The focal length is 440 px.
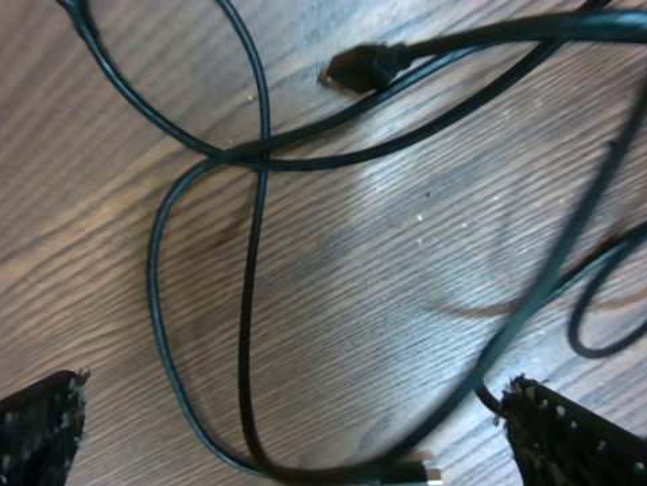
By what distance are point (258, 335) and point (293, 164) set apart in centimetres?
8.2

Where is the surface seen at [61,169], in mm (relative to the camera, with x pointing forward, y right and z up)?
(185, -115, 32)

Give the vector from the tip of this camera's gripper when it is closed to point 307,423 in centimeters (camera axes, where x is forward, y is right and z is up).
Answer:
(12.4, -0.2, -5.6)

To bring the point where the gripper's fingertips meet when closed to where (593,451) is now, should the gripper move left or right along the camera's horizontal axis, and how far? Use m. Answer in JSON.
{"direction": "right", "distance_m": 0.049}

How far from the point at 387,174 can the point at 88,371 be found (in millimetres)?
173

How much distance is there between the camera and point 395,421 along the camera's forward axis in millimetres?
219

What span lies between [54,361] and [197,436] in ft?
0.264

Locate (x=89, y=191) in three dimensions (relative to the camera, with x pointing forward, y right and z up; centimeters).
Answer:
(18.8, -10.3, 2.3)

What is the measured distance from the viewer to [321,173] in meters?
0.187

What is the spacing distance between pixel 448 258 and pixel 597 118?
3.22 inches

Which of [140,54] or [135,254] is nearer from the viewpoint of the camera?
[140,54]

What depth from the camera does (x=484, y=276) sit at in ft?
0.654

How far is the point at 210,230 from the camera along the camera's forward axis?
193 millimetres

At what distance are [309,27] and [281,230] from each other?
0.083 m

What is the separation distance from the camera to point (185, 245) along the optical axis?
19.4 cm

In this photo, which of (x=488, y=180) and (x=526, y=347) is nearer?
(x=488, y=180)

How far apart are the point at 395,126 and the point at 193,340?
0.441 ft

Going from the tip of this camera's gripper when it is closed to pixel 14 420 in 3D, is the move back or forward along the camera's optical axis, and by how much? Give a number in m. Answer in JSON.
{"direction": "back", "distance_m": 0.025}

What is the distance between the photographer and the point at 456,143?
184mm

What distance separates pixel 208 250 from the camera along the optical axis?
0.195 meters

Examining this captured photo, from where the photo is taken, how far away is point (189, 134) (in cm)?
18.2

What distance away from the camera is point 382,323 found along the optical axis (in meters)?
0.205

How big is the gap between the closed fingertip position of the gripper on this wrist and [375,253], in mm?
109

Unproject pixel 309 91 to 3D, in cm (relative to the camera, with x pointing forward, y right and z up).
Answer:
(17.8, -0.6, 6.2)

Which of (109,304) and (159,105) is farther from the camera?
(109,304)
